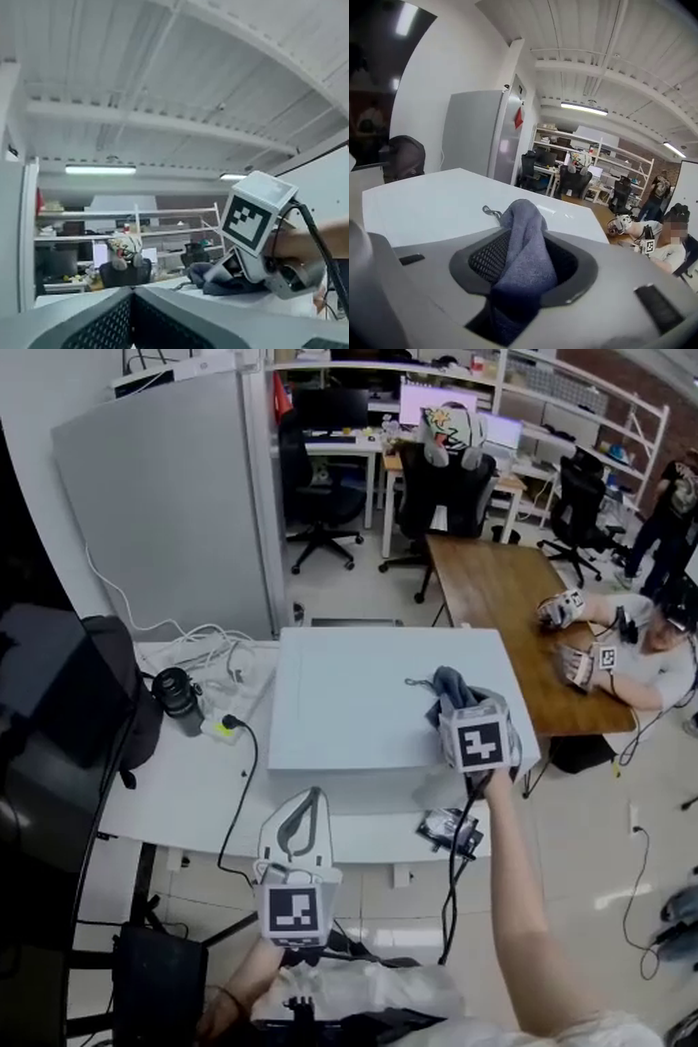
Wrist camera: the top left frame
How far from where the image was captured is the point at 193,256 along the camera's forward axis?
9.131ft

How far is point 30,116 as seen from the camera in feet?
6.314

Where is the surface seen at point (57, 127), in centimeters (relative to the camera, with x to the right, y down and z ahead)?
(-165.4, -71.8, 245.5)

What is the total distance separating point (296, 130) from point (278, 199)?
4454 millimetres

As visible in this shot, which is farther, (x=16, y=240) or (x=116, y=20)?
(x=116, y=20)

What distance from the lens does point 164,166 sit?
4457 mm

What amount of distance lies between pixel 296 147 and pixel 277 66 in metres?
2.855

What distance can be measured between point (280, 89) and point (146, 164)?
9.351 ft

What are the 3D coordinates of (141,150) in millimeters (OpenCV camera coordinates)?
(-611, -458, 3627)

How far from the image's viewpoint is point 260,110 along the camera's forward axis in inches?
122.93

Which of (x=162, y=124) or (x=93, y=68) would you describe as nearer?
(x=93, y=68)

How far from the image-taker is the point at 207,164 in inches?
187.11

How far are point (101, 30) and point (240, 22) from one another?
1.270 metres

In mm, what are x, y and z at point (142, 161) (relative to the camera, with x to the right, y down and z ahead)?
(-654, -290, 4035)

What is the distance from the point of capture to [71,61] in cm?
164.5

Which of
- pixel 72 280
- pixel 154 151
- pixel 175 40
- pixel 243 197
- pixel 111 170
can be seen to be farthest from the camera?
pixel 154 151

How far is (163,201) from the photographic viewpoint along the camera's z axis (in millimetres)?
4748

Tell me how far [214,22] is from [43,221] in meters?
3.630

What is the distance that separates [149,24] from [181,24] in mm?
300

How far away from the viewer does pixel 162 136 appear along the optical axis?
10.837 ft

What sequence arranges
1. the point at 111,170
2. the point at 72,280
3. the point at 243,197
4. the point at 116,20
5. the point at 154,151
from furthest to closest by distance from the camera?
the point at 154,151
the point at 111,170
the point at 72,280
the point at 116,20
the point at 243,197

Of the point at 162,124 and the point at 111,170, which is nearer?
the point at 162,124

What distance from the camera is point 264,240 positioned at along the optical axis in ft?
0.703
